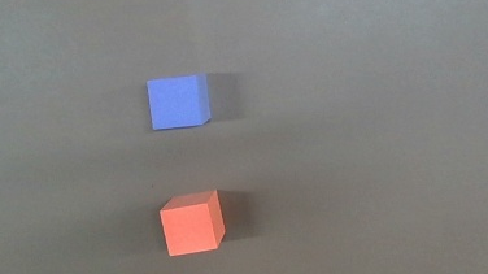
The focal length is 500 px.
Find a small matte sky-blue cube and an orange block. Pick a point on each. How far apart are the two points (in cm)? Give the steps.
Small matte sky-blue cube: pixel (179, 100), depth ~ 60.2 cm
Orange block: pixel (191, 217), depth ~ 62.2 cm
Offset in the image plane ~ 14.5 cm
Depth offset = 62.2 - 60.2 = 2.0 cm
Distance = sqrt(offset in the image plane**2 + depth offset**2) = sqrt(14.5**2 + 2.0**2) = 14.6 cm
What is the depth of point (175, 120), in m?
0.606
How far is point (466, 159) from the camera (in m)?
0.662
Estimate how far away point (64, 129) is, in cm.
68.0
